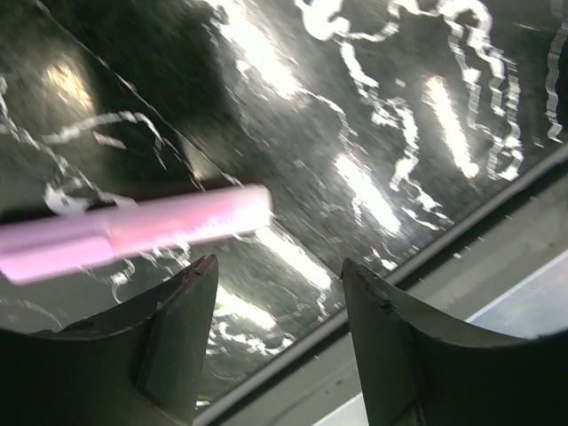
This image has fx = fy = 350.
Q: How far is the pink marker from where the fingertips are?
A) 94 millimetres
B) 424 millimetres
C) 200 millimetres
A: A
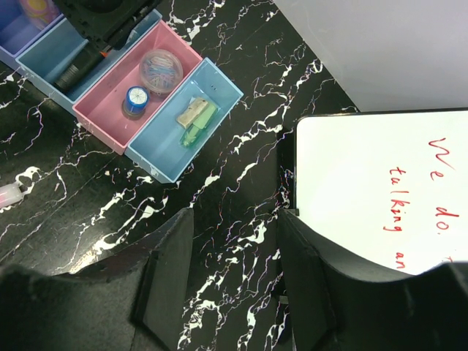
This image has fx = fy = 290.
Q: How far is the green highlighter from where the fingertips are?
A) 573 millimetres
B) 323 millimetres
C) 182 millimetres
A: B
